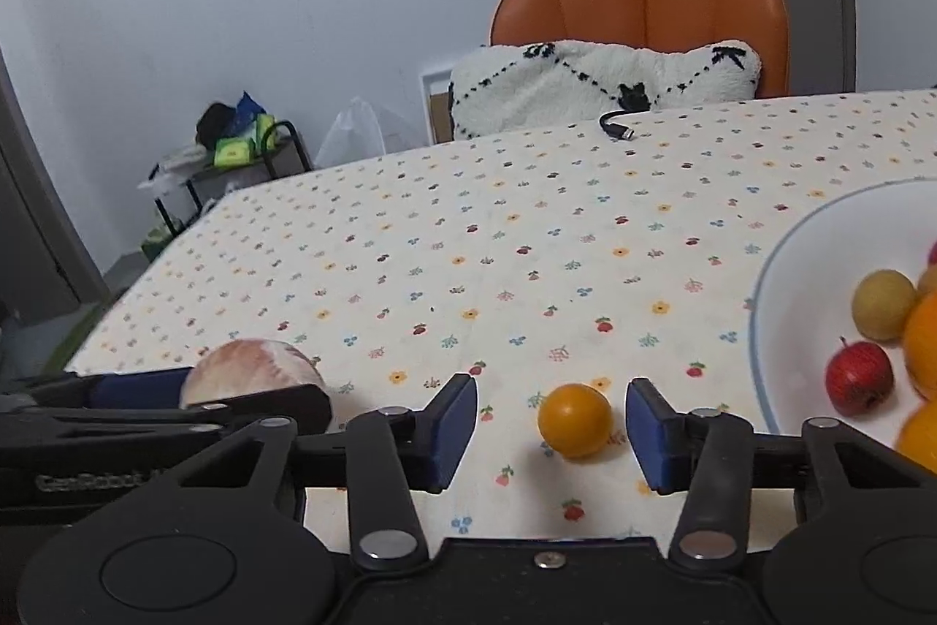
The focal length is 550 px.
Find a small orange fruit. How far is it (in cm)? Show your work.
Position in the image: (576, 419)
Endpoints: (549, 393), (604, 449)
Span in pixels = √((604 - 549)² + (449 - 393)²) = 78 px
Real span ≈ 2.7 cm
Distance = focal length × real span / span in pixels = 550 × 2.7 / 78 = 19.0 cm
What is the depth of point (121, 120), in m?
1.749
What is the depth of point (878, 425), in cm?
15.6
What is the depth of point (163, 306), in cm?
33.0
